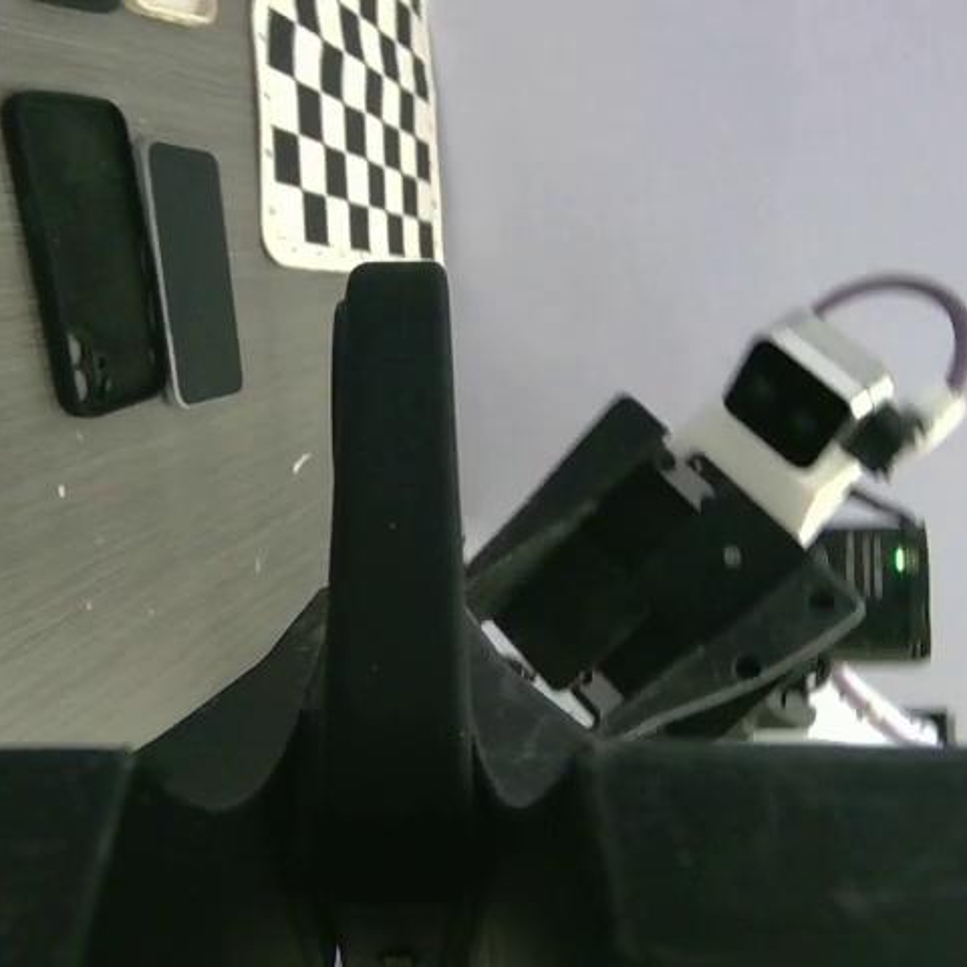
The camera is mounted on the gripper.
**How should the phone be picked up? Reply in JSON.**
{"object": "phone", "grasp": "by its long side edges", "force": "gentle", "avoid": "pressing on the screen"}

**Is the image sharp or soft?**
Soft and slightly blurry

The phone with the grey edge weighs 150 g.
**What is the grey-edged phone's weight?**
150 g

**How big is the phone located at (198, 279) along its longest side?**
0.144 m.

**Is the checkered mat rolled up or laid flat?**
Laid flat

